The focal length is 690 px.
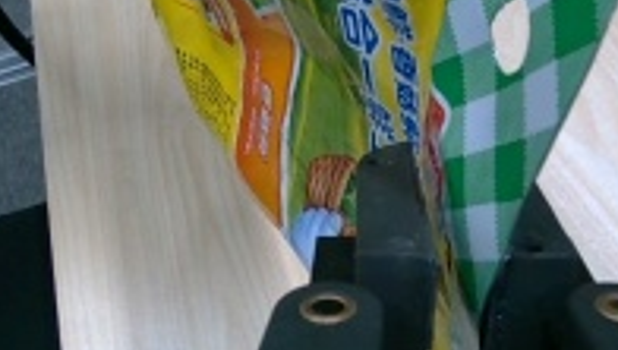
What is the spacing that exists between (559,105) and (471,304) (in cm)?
2.6

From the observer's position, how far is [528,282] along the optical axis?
0.077 meters

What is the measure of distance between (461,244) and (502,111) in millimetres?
17

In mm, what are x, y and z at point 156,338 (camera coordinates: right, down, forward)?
(-59, 64, 279)

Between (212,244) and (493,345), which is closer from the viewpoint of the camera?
(493,345)

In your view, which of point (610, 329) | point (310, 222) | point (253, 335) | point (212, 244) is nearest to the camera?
point (610, 329)

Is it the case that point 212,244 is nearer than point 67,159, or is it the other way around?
point 212,244

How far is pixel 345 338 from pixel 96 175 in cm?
29.0

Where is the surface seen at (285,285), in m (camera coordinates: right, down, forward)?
(-0.008, 0.044, 0.281)

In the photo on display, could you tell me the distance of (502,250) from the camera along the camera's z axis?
0.078 meters

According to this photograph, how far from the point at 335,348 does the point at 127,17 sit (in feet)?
1.205

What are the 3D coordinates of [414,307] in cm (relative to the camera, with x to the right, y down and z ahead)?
(1.2, 1.5, 7.7)

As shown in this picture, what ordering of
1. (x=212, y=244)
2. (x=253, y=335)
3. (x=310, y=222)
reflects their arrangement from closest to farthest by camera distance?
(x=310, y=222), (x=253, y=335), (x=212, y=244)

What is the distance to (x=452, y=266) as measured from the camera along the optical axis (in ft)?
0.270

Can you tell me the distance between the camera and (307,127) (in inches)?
6.00

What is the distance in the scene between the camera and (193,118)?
13.52 inches

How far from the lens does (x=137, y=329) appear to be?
0.283 m

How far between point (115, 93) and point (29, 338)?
137 mm

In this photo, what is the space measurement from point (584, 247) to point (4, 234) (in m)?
0.342

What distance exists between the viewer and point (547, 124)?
73 millimetres

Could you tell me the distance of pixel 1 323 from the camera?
38.4 cm

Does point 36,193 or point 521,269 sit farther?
point 36,193

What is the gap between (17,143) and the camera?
1221mm
